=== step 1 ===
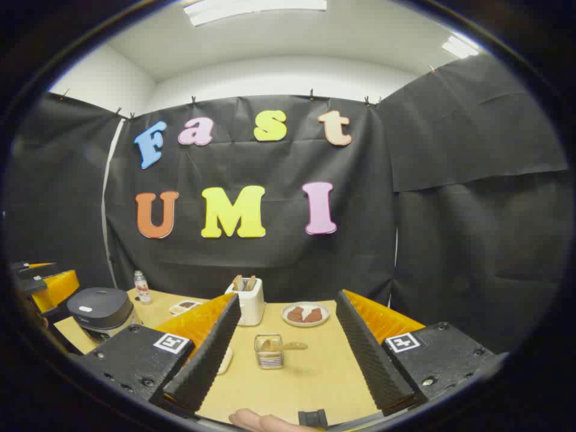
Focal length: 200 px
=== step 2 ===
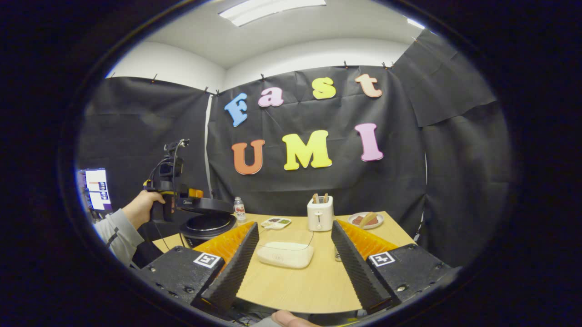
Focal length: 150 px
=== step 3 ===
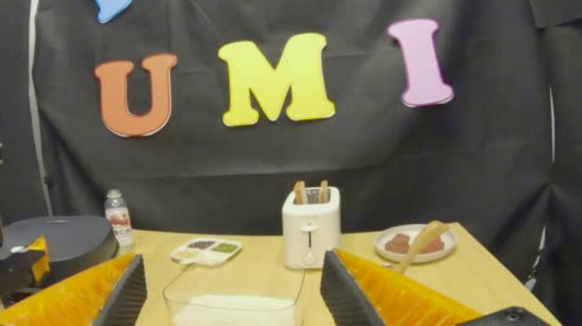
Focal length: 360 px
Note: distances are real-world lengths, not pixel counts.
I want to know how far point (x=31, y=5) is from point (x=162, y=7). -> ~0.697 meters
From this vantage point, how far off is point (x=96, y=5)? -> Roughly 1.108 meters.
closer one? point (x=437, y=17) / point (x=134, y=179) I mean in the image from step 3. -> Point (x=437, y=17) is the nearer one.
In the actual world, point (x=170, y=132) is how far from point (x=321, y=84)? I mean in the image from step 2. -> Approximately 1.510 meters.
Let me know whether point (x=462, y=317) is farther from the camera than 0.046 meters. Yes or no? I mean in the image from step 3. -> yes
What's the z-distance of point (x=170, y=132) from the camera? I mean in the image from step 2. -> The camera is 1.009 meters from point (x=170, y=132).
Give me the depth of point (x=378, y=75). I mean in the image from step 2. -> It's roughly 0.918 meters from the lens.
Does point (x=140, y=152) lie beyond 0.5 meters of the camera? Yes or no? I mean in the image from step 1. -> yes
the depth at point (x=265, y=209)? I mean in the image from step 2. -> Estimated at 1.123 meters.
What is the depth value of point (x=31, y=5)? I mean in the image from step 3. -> Estimated at 1.085 meters.
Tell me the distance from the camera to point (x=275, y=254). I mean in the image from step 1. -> Looks like 1.000 meters.
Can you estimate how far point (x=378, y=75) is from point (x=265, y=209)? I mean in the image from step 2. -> 1.698 meters
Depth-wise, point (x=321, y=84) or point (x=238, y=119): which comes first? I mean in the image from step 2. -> Point (x=321, y=84).
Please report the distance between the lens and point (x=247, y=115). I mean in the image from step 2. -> Depth: 1.244 meters.
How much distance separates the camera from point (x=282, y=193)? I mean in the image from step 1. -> It's about 1.038 meters away.
